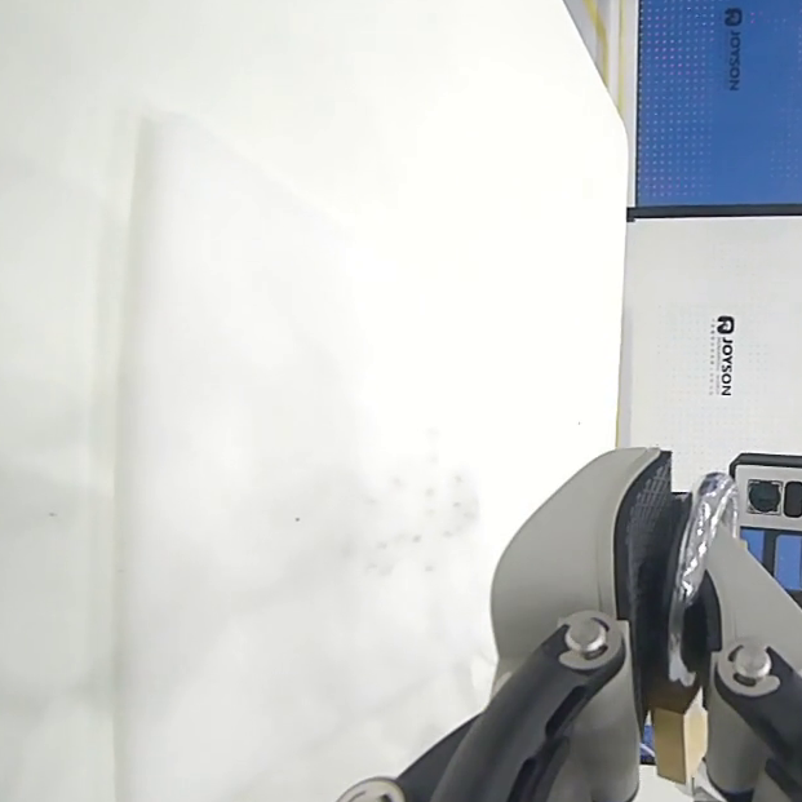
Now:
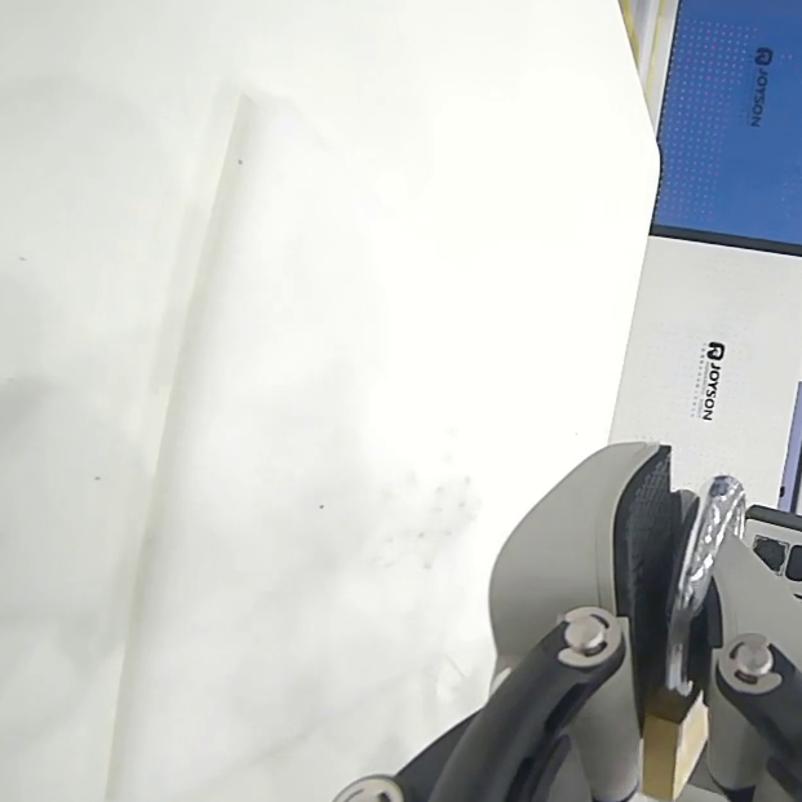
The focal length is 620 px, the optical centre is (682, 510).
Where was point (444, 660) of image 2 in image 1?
[475, 654]
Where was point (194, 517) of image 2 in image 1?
[162, 542]
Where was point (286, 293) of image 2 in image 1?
[222, 312]
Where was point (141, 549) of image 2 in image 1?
[111, 579]
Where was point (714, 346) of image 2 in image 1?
[723, 320]
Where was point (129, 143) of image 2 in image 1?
[29, 185]
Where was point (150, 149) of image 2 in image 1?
[51, 187]
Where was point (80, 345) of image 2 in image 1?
[11, 387]
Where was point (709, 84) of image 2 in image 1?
[682, 55]
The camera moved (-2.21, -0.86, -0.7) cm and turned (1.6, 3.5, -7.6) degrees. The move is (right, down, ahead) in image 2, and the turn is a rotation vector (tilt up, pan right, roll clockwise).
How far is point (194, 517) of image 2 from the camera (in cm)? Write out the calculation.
Match in image 1: (162, 542)
Lens distortion: too large to triangulate
Depth ≈ 16.8 cm
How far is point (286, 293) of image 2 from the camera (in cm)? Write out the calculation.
Match in image 1: (222, 312)
Lens distortion: too large to triangulate
Depth ≈ 18.4 cm
